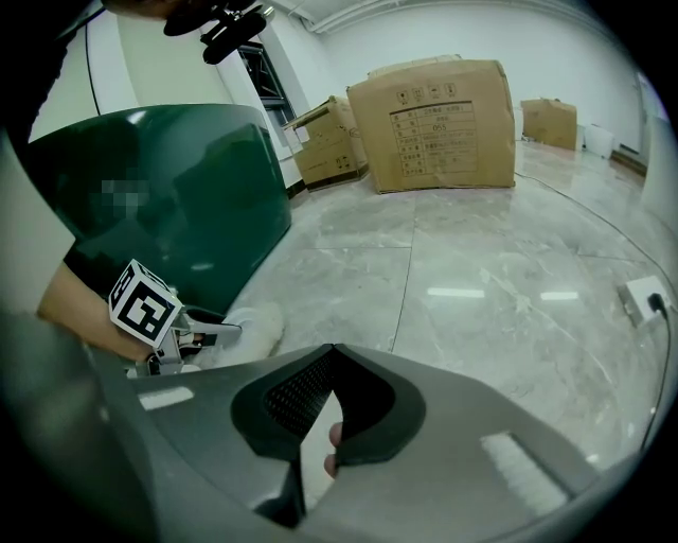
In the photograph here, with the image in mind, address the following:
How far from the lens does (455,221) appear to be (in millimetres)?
357

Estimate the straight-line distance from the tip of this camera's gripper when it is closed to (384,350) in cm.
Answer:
14.4

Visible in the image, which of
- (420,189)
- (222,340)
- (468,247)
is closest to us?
(222,340)

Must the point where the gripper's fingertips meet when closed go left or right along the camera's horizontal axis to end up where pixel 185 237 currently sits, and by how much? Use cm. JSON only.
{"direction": "left", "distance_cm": 34.6}

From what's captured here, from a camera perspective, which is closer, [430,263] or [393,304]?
[393,304]

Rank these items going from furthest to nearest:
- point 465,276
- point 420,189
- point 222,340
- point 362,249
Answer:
point 420,189 → point 362,249 → point 465,276 → point 222,340

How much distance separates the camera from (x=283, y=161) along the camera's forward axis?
118.7cm

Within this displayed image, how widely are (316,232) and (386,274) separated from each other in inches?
13.61

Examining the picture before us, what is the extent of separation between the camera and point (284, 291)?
1.287 feet

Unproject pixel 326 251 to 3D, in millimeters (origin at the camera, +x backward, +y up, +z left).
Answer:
(-456, 57, 24)

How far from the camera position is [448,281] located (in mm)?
251

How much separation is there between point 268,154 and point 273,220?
26.1 cm

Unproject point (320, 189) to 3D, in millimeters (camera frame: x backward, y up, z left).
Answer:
(-1145, 627, 111)

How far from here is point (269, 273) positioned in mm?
485

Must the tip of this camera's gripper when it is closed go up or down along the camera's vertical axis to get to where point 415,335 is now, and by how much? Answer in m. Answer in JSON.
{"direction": "down", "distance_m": 0.039}

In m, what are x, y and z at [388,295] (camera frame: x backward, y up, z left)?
(-0.280, -0.042, -0.095)

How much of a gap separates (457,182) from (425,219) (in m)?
0.269

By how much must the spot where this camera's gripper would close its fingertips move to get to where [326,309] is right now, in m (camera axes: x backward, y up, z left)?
(-0.200, -0.018, 0.009)

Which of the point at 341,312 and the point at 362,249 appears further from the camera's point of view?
the point at 362,249

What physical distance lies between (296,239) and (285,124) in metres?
0.941

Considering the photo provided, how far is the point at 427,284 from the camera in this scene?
26.4cm

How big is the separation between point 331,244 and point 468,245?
0.355 m

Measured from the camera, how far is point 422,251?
32.5 centimetres

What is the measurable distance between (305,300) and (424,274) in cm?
24.6

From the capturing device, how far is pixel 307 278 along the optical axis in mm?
397

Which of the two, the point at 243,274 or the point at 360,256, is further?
the point at 243,274

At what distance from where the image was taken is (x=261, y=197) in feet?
1.691
